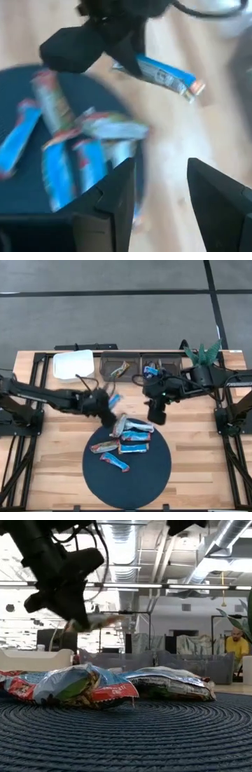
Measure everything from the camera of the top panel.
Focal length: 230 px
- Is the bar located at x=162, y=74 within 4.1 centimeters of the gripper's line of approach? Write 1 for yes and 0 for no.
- 1
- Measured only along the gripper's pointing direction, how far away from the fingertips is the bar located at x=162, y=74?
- About 18.8 centimeters.
